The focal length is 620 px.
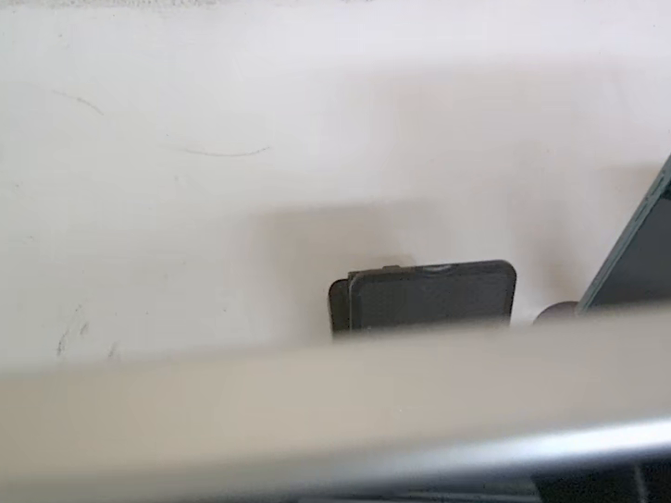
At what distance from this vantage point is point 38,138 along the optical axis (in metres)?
0.40

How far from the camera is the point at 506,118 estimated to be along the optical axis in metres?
0.43

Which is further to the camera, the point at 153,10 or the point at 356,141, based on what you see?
the point at 153,10

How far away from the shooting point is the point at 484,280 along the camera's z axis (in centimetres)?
24.2

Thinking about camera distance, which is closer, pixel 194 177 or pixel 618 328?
pixel 618 328

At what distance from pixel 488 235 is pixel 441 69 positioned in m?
0.13

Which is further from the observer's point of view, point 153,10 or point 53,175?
point 153,10

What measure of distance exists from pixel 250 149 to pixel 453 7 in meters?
0.19

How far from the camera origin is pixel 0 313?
350 mm

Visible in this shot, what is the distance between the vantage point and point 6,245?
36.9cm

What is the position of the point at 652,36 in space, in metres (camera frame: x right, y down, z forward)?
(0.252, -0.158, 0.473)

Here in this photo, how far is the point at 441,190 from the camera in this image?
15.65 inches

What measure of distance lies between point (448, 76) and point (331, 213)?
0.14 metres

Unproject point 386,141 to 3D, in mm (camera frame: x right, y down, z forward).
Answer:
(37, -66, 414)

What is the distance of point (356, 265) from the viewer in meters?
0.37

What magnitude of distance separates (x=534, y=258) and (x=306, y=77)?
7.45 inches

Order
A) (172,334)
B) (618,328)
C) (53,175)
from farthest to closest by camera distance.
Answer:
(53,175) > (172,334) > (618,328)

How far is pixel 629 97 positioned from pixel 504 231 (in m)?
0.16

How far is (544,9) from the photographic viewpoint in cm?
47.8

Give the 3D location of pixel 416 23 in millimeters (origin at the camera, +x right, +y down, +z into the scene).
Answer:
(62, -153, 462)

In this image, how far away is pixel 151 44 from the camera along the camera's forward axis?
0.44 m

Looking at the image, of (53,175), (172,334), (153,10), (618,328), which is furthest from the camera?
(153,10)

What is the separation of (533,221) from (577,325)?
0.36 metres
